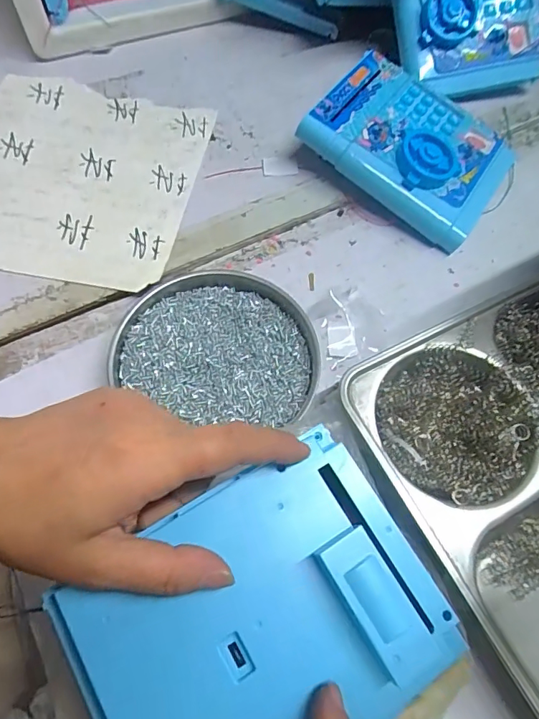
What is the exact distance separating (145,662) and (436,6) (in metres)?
0.54

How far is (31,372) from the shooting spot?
0.33 metres

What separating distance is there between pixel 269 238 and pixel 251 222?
2.1cm

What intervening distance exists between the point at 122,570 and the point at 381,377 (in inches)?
7.18

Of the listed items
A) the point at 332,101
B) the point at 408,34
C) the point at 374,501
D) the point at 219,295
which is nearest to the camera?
the point at 374,501

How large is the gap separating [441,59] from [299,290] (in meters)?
0.27

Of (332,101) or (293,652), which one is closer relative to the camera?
(293,652)

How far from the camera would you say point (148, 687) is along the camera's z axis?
0.20 metres

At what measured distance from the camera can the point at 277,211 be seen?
0.39m

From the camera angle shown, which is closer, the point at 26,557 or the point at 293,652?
the point at 26,557

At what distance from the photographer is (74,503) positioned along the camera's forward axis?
0.18m

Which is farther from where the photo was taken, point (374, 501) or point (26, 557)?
point (374, 501)

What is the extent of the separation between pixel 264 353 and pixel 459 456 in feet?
0.47

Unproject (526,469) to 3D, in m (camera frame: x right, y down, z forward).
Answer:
(0.150, 0.064, 0.272)

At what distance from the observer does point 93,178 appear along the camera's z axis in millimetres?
399

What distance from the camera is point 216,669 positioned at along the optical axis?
201 mm

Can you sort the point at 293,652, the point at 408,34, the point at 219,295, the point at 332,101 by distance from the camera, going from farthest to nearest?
the point at 408,34 → the point at 332,101 → the point at 219,295 → the point at 293,652

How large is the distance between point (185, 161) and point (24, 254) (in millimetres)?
157

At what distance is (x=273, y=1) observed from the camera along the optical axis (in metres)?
0.49

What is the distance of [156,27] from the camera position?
48.7 centimetres

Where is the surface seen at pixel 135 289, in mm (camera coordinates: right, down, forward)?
(-101, -52, 349)

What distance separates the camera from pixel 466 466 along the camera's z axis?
10.85 inches

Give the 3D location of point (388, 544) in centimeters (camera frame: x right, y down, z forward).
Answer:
(5.8, 9.0, 22.7)
